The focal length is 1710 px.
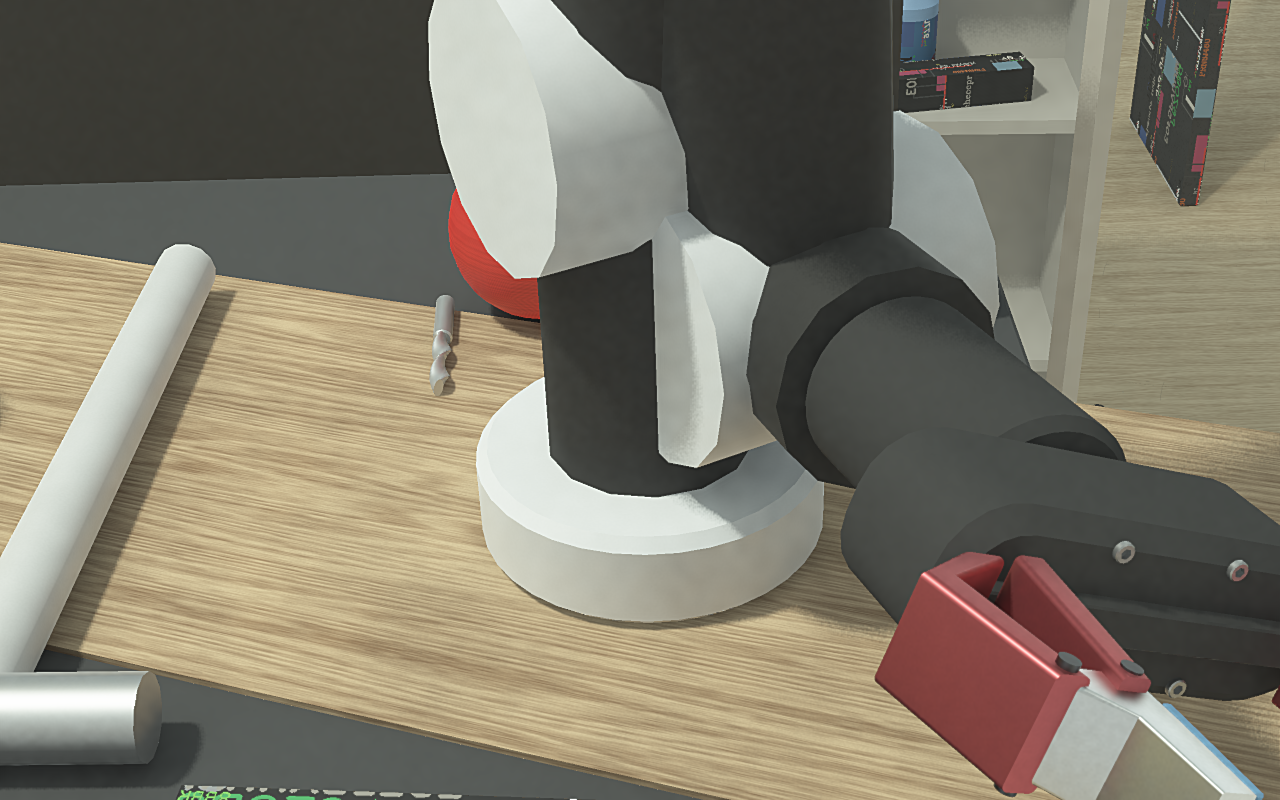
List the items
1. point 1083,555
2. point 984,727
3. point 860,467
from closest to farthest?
point 984,727
point 1083,555
point 860,467

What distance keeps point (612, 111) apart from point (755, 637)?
18.0 cm

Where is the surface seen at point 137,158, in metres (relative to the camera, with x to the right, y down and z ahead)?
(-0.339, -0.163, 1.157)

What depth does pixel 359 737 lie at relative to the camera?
0.517 metres

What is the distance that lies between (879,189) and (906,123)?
0.175 feet

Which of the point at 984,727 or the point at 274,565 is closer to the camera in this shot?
the point at 984,727

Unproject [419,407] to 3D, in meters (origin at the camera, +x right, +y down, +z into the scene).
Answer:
(-0.086, 0.003, 0.664)

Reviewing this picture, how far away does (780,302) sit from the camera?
18.80 inches

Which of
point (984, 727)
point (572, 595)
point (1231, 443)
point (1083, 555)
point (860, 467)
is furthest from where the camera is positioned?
point (1231, 443)

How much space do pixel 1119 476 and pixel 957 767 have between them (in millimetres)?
132

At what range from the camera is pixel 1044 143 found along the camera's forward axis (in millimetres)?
1916

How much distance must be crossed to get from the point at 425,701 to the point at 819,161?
8.02 inches

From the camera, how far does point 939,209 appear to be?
0.512 m

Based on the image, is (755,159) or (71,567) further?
(71,567)

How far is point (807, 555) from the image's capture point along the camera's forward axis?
0.571m

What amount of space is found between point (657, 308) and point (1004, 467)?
16.1 cm

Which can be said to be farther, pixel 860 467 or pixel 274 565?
pixel 274 565

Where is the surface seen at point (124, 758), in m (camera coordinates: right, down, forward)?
(-0.149, 0.104, 0.496)

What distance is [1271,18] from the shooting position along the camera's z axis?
351.6 centimetres

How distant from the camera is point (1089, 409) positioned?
2.128 ft

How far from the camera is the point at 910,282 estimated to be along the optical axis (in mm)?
469

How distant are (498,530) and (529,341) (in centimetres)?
15.6

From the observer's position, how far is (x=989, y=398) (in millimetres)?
417
